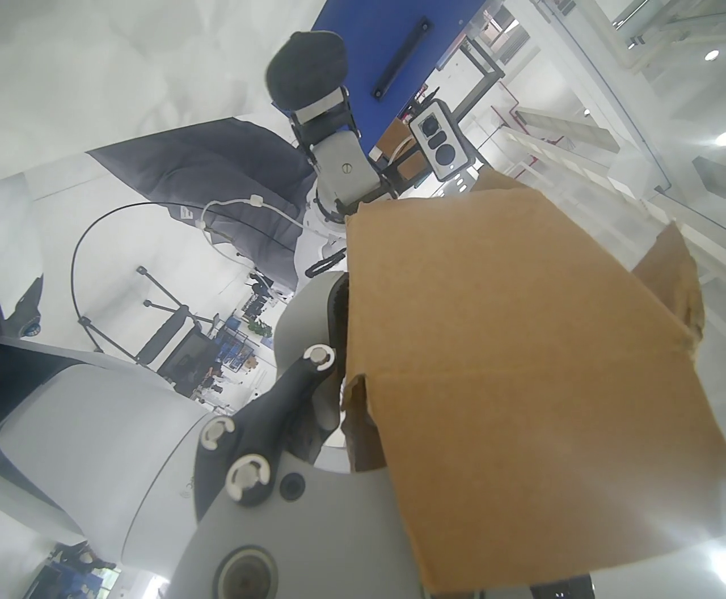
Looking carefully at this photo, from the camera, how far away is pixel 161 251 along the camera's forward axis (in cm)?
196.3

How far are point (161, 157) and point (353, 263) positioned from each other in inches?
31.40

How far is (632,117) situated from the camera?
401.1cm

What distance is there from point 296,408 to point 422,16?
588mm

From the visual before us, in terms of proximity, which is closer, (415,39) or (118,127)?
(118,127)

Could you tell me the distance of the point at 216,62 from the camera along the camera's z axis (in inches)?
10.57

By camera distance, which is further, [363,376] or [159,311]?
[159,311]

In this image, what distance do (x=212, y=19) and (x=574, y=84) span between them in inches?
250.35

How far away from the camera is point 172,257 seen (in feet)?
7.076

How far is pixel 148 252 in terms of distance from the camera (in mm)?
1808

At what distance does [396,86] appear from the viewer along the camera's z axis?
0.469 m

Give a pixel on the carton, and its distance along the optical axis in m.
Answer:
(511, 368), 0.069 m

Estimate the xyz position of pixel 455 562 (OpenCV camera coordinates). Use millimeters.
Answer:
(19, 49, 47)

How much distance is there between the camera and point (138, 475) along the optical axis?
31.0 cm

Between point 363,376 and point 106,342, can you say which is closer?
point 363,376

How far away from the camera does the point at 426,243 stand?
105 millimetres

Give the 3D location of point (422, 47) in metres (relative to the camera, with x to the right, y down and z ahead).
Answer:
(0.115, -0.418, 0.428)

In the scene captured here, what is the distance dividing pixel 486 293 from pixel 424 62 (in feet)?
1.787
